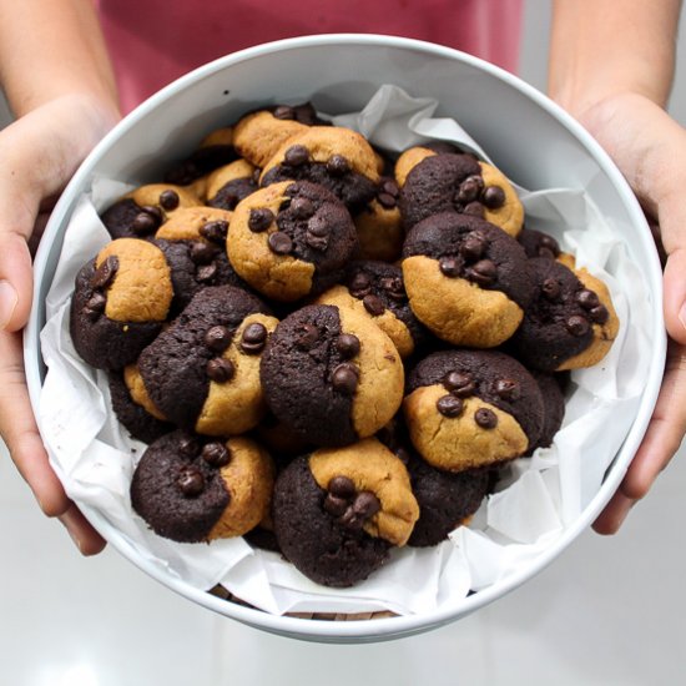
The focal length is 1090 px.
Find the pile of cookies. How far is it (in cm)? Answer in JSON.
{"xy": [328, 339], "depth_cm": 35.0}
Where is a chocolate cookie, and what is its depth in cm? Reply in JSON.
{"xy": [211, 363], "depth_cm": 35.1}
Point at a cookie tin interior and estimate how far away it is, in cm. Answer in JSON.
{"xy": [343, 90], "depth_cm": 42.5}
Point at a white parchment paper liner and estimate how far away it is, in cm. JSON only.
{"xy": [408, 570], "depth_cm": 36.1}
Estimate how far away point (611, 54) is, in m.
0.46
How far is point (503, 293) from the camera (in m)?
0.37
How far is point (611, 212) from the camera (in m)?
0.40
